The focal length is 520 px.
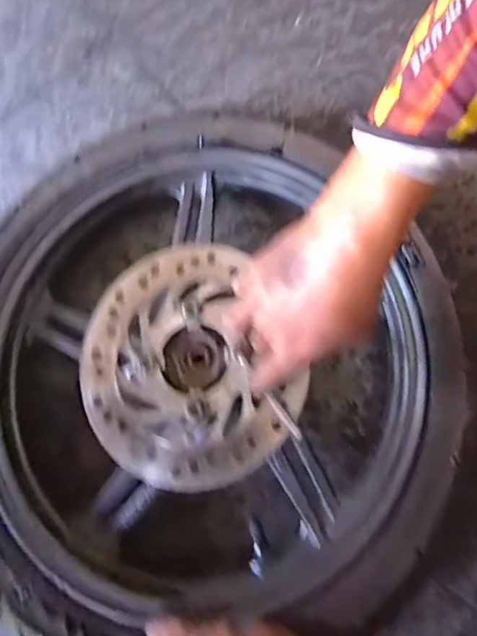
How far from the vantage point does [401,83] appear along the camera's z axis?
254 mm

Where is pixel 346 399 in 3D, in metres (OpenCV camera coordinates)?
(0.106, 0.062, 0.519)

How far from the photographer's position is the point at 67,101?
571mm

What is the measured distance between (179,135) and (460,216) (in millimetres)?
297

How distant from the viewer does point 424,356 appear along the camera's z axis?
447 mm

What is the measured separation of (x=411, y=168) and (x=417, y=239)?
188mm

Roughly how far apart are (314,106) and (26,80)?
336 millimetres

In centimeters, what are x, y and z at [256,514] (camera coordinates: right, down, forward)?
(2.1, 15.2, 50.8)

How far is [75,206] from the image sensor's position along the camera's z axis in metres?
0.487

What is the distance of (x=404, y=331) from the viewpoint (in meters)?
0.458

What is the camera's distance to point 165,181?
0.495 metres

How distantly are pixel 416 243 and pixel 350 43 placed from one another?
27.2 centimetres

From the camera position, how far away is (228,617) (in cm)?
43.7

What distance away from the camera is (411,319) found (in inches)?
17.83

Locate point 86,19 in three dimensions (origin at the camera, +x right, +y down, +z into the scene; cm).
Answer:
(-18.0, -36.4, 57.1)

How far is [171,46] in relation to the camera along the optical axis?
564 mm
